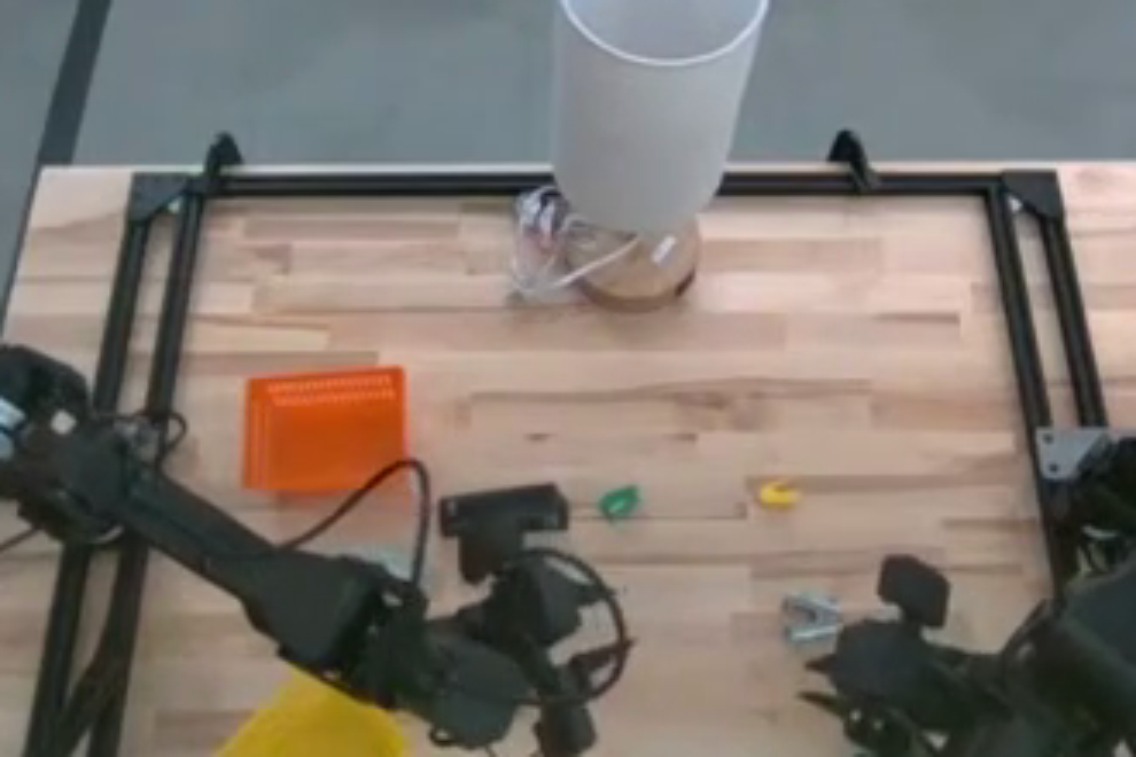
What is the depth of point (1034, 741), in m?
0.657
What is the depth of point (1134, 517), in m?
0.888
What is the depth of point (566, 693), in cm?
76.2
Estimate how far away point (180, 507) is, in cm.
67.6
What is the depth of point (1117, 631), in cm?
64.2
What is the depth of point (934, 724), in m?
0.743
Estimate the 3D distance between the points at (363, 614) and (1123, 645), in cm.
46.6
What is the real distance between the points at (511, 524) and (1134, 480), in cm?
50.0
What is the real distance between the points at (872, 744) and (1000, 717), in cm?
12.5
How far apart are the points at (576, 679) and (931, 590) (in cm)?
27.1
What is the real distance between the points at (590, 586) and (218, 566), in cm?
28.7
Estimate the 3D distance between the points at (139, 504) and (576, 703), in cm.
31.8
